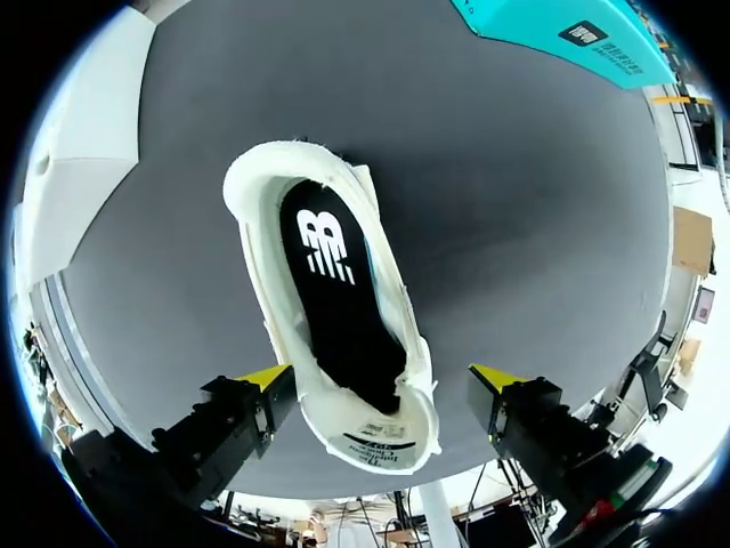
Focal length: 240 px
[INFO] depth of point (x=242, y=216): 10 centimeters.
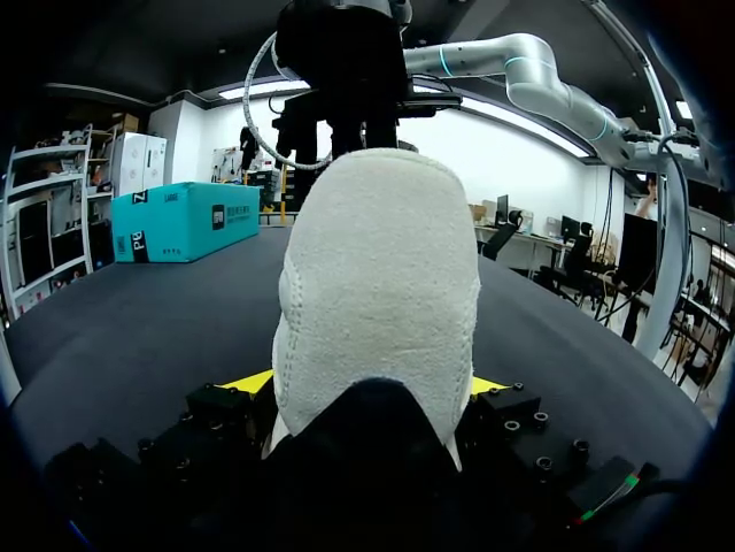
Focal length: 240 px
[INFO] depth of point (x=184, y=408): 10 centimeters.
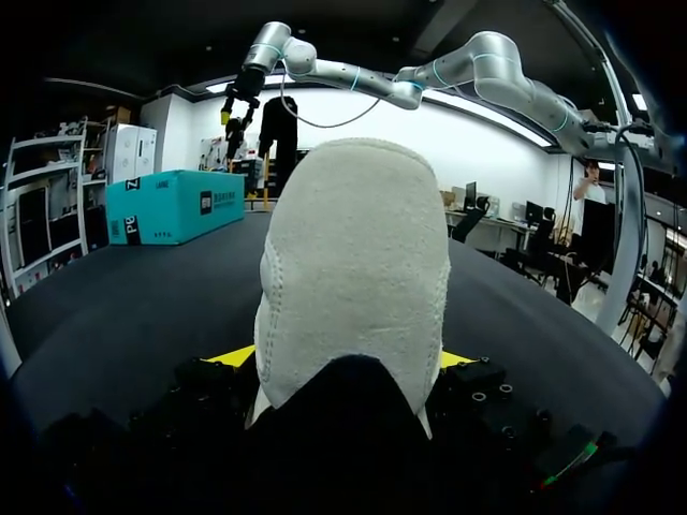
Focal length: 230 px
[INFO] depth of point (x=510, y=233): 337 centimeters.
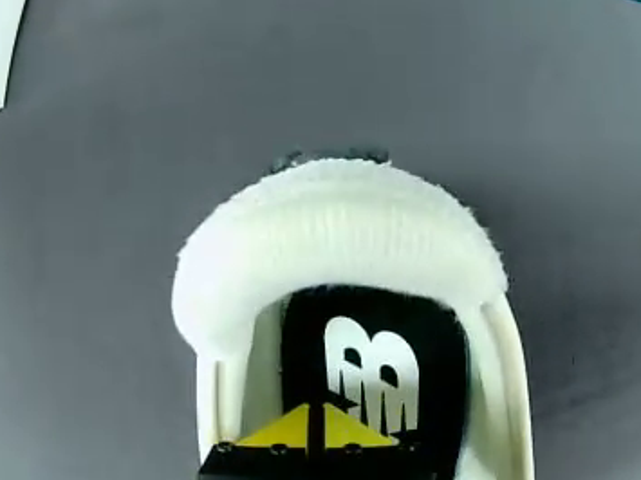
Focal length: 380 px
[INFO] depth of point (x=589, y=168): 15 centimeters.
